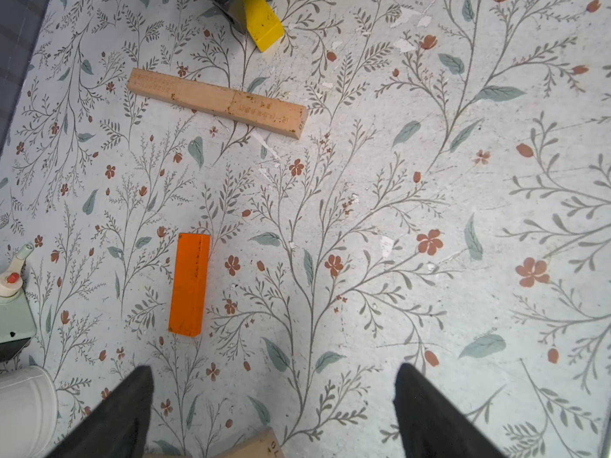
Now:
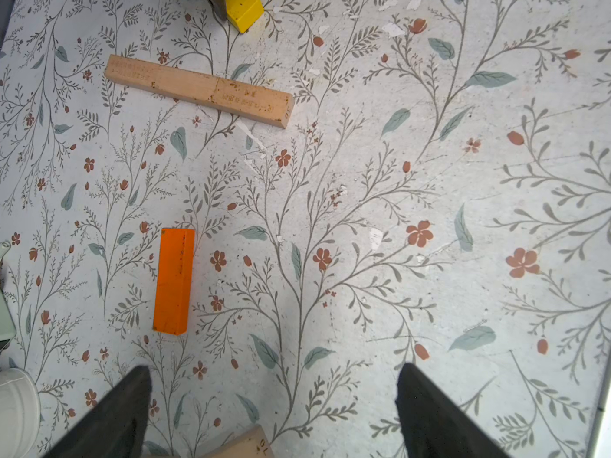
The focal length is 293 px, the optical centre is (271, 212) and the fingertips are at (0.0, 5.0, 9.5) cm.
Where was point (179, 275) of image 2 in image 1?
[194, 278]
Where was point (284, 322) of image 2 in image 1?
[296, 327]
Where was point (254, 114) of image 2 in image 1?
[269, 125]
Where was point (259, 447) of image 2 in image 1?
[270, 448]
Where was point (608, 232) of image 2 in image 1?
out of view
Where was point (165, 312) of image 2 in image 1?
[180, 314]
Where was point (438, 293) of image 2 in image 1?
[447, 301]
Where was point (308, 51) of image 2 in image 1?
[322, 65]
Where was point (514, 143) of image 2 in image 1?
[523, 155]
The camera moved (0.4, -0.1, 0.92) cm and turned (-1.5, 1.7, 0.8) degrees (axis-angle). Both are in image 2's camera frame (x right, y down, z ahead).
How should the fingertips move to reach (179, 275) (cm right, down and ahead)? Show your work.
Match in image 1: (194, 278)
Lens distortion: small
With the camera's turn undone = (194, 278) rotated by (1.5, -1.7, -0.8) degrees = (186, 272)
Disparity in x = 186 - 179 = 7 px, too small to triangulate
Estimated depth: about 26.3 cm
Right of the camera: about -8.3 cm
Down from the camera: about 5.3 cm
From the fingertips = (right, down, depth) - fingertips = (-8.3, 5.3, 26.3) - (0.0, 5.0, 9.5) = (-8.3, 0.3, 16.8) cm
Would the fingertips close on that exact spot? no
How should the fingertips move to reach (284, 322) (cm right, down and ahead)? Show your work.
Match in image 1: (296, 327)
Lens distortion: small
With the camera's turn undone = (296, 327) rotated by (1.5, -1.7, -0.8) degrees = (289, 318)
Disparity in x = 289 - 284 = 5 px, too small to triangulate
Estimated depth: about 23.9 cm
Right of the camera: about 1.0 cm
Down from the camera: about 8.4 cm
From the fingertips = (right, down, depth) - fingertips = (1.0, 8.4, 23.9) - (0.0, 5.0, 9.5) = (1.0, 3.4, 14.4) cm
Would the fingertips close on that exact spot? no
